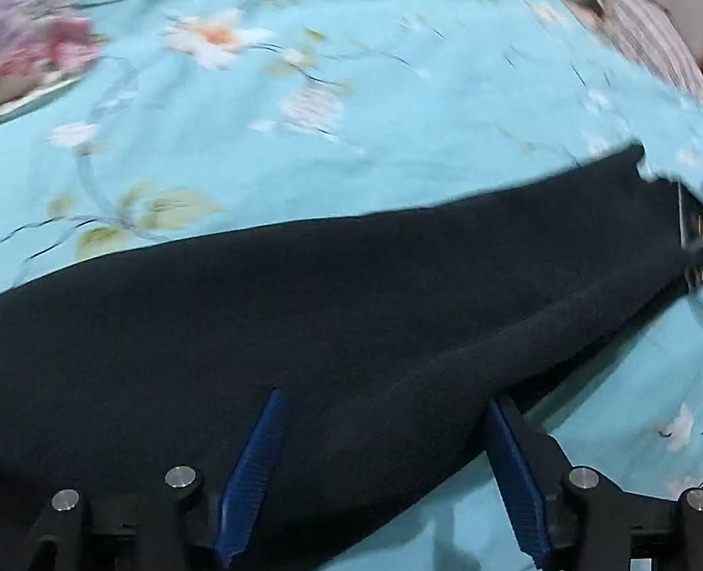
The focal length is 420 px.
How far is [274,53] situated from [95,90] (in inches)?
6.22

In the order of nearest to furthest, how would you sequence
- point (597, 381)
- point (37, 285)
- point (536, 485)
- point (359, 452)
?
point (536, 485) < point (359, 452) < point (37, 285) < point (597, 381)

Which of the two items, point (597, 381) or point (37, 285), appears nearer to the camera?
point (37, 285)

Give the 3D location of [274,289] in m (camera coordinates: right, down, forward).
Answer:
(-0.031, 0.001, 0.166)

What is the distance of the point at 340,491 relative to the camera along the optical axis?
4.81 inches

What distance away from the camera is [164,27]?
0.32 m

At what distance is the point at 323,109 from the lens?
284mm

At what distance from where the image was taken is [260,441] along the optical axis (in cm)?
9.3

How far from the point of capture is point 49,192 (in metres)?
0.20

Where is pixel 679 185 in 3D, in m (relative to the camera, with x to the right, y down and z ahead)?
(0.217, -0.068, 0.210)

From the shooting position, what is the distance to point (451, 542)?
13.4 cm

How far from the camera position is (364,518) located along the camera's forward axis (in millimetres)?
132

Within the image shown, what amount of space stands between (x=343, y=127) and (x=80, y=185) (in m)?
0.18

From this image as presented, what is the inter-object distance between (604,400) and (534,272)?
74 mm

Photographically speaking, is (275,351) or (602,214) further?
(602,214)

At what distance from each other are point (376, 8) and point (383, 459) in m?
0.48

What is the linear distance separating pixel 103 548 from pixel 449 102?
1.110ft

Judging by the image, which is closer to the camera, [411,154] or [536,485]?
[536,485]

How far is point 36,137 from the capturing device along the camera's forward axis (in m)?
0.22

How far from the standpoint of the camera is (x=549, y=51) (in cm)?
42.1

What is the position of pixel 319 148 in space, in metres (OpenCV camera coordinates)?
(-0.021, -0.086, 0.255)

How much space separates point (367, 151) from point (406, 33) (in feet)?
0.68

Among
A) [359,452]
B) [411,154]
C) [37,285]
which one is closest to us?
[359,452]
